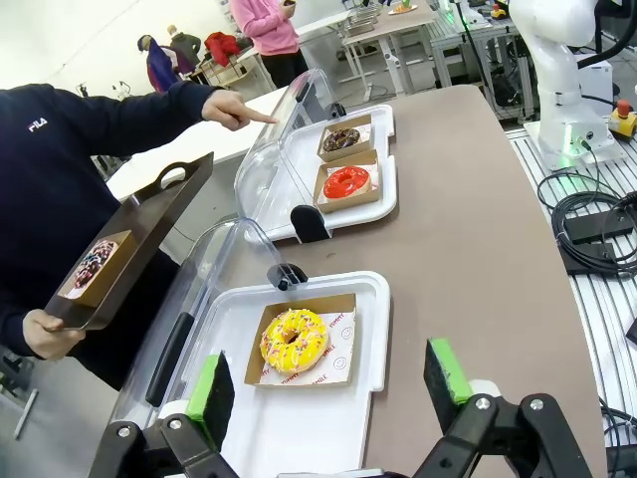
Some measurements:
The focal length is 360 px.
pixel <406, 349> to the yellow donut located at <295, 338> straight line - 0.15 m
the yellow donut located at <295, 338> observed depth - 0.48 m
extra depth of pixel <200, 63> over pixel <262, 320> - 3.03 m
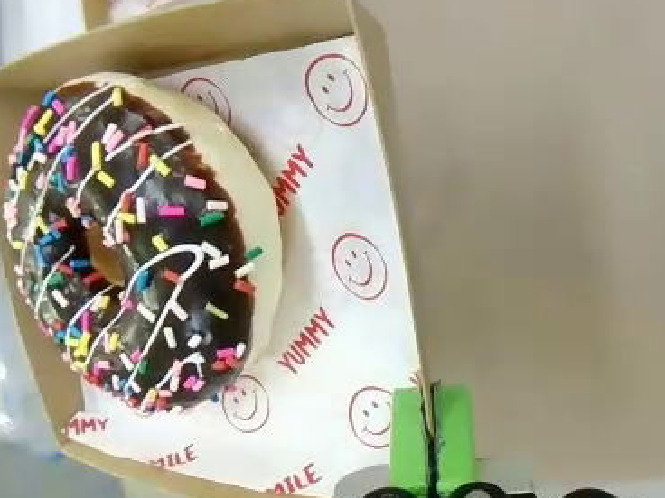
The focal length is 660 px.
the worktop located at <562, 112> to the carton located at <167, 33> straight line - 0.26 m
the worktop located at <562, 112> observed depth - 0.35 m
